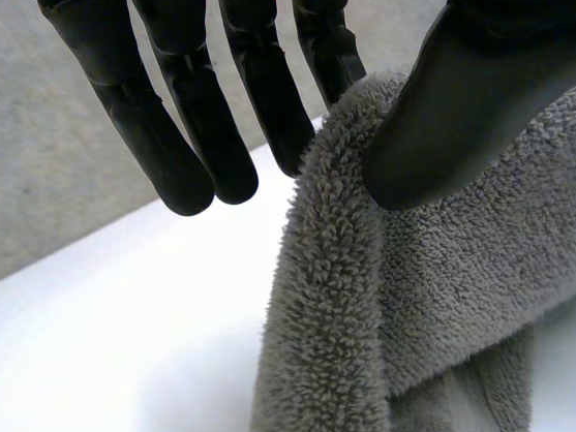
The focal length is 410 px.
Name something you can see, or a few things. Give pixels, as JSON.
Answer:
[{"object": "towel", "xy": [328, 297]}]

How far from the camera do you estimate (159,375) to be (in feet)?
1.080

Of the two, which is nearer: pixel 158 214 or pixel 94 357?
pixel 94 357

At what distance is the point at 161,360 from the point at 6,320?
26.4 cm

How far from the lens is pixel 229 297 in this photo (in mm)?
391

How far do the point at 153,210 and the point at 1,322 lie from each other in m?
0.249

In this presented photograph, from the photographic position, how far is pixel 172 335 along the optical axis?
0.366 metres

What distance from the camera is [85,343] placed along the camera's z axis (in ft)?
1.299

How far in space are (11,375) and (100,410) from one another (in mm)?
134

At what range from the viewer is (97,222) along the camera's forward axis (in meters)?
0.655

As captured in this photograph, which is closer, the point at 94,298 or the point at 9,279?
the point at 94,298

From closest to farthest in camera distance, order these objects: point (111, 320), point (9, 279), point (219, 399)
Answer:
point (219, 399) < point (111, 320) < point (9, 279)

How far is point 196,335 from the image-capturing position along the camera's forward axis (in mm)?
358

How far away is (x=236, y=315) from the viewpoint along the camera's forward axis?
0.364 metres

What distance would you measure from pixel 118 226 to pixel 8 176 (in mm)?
160

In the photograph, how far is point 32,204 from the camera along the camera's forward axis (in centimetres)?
60.2

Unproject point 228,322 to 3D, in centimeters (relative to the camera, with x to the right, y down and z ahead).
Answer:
(-5.2, 9.4, 35.9)

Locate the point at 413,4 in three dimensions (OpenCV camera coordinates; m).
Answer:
(0.289, -0.490, 0.912)
